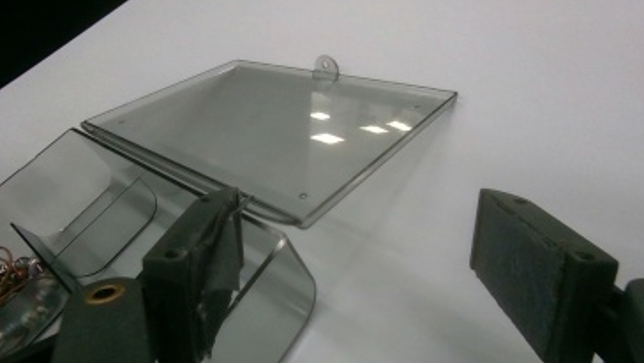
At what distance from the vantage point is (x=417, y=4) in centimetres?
28.8

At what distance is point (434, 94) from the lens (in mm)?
217

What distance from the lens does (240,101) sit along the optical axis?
27.1 centimetres

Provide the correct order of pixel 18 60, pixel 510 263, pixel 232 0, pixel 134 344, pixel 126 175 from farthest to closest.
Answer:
1. pixel 18 60
2. pixel 232 0
3. pixel 126 175
4. pixel 510 263
5. pixel 134 344

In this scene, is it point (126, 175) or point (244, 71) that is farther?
point (244, 71)

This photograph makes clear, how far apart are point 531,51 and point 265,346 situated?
0.677 ft

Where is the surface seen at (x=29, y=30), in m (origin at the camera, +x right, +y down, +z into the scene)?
(-0.425, -0.219, 0.555)

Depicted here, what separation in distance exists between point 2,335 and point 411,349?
7.46 inches

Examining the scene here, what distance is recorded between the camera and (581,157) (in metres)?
0.162

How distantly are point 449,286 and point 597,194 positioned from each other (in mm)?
70

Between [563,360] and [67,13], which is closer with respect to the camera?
[563,360]

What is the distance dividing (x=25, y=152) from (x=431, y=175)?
0.348 meters

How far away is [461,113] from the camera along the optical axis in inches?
7.92

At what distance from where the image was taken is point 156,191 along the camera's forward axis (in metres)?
0.228

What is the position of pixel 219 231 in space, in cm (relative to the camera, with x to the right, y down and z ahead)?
(-2.2, 1.1, 8.1)

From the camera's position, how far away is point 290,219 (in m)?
0.132

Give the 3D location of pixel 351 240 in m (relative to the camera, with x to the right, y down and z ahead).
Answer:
(0.013, 0.027, 0.172)

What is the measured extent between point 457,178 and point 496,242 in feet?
0.296

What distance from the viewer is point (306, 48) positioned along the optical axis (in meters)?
0.296

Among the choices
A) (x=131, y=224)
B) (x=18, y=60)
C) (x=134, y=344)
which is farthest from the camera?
(x=18, y=60)

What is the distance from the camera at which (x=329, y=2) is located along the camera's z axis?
0.336m

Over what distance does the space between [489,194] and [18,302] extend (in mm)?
219

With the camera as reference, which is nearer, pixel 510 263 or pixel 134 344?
pixel 134 344
